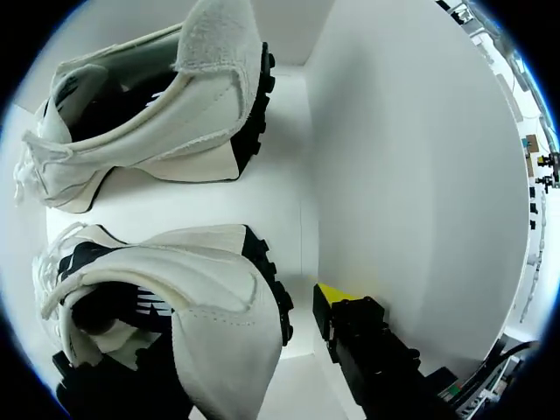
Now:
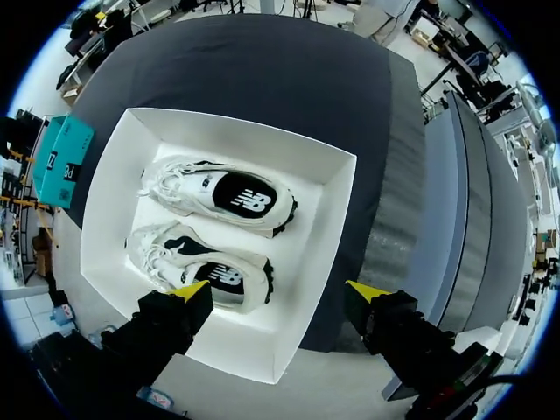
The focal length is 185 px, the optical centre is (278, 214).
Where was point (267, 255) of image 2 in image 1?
[243, 220]
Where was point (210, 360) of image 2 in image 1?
out of view
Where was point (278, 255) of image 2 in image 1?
[269, 212]
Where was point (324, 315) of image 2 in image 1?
hidden
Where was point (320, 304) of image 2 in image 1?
hidden
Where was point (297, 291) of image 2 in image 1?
[352, 276]
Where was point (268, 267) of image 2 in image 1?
[255, 244]
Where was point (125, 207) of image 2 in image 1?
[33, 237]
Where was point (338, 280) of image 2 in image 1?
hidden
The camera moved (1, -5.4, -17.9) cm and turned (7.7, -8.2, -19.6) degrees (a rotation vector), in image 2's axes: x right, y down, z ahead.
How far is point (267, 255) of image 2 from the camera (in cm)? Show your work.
Same point in image 1: (243, 220)
Lens distortion: small
Without the rotation = (243, 220) rotated by (-7.7, 8.2, 19.6) degrees = (265, 237)
Shift in y = 237 - 255 = -18 px
Pixels from centre = 237 - 214 = 23 px
Depth = (focal length * move down - pixels from centre * move ahead) / shift = (185 * (-5.4) - 23 * (-17.9)) / (-18) = (-999 - (-411.7)) / (-18) = -587.3 / (-18) = 32.6 cm
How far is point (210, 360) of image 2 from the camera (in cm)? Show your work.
Same point in image 1: out of view, so can't triangulate
Depth ≈ 17.5 cm
